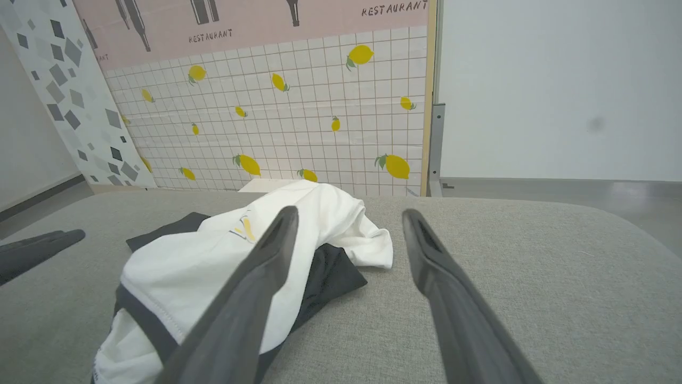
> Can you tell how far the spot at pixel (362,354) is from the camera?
Its depth is about 20.5 centimetres.
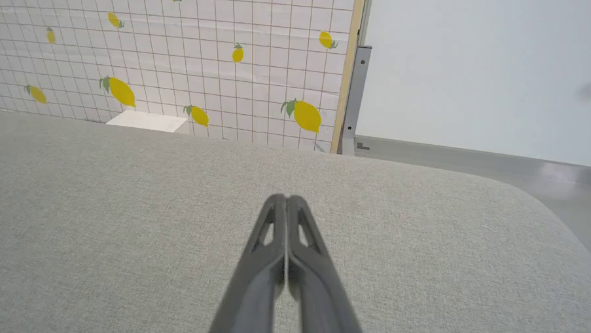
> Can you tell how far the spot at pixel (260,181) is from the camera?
Its depth is about 36.2 centimetres.
